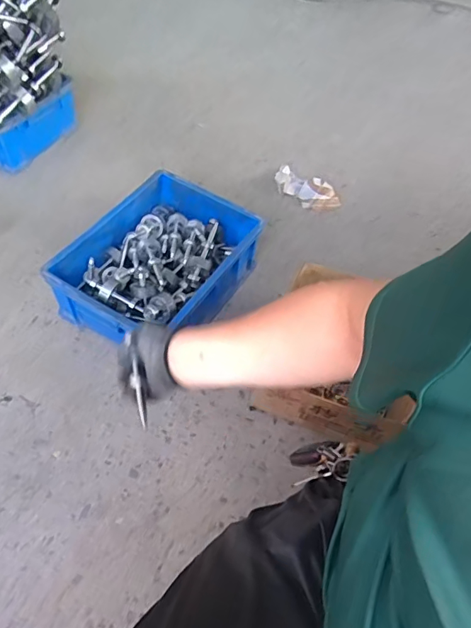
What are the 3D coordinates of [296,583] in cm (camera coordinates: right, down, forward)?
(4.9, 21.5, 36.2)

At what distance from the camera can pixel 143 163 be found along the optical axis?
1368 mm

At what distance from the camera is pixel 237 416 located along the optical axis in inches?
36.62

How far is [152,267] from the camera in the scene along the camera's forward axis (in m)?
1.009

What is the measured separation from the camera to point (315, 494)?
0.466 metres

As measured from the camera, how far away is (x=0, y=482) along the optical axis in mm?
814

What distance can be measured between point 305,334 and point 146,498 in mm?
518

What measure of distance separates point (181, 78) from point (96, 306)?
1.058 m

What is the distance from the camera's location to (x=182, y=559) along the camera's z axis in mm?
766

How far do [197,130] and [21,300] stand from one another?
78.6cm

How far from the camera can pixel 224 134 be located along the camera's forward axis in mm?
1477

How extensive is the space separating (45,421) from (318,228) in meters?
0.873

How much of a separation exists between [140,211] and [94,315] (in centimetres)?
32.1

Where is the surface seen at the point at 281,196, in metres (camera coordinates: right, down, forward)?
(0.133, -0.342, 1.362)

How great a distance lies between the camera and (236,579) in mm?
378

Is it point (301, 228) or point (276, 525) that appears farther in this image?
point (301, 228)

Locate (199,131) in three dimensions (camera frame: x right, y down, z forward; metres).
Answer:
(-0.111, -0.572, 1.488)

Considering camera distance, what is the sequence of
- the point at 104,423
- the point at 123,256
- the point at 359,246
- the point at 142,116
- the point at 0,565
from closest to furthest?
1. the point at 0,565
2. the point at 104,423
3. the point at 123,256
4. the point at 359,246
5. the point at 142,116

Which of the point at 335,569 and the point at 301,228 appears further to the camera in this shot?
the point at 301,228

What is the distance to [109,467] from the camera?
33.33 inches

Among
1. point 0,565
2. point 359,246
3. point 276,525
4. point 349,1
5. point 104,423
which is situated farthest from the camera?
point 349,1

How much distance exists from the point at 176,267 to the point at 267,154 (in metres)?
0.621

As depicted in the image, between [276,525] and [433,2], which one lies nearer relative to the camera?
[276,525]
